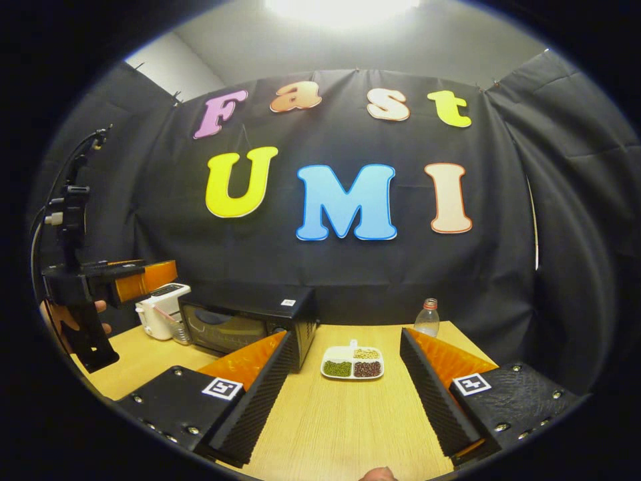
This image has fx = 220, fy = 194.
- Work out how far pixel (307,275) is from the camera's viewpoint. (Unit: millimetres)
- Estimated at 687 mm.
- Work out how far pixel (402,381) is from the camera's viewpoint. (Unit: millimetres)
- Estimated at 356 mm.
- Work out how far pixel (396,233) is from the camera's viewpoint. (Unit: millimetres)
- Estimated at 650 mm.
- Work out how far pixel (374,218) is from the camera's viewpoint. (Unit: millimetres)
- Estimated at 655 mm.
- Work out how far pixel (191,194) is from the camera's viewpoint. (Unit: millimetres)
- Estimated at 760 mm.
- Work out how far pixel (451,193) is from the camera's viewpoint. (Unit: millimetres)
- Estimated at 624 mm.
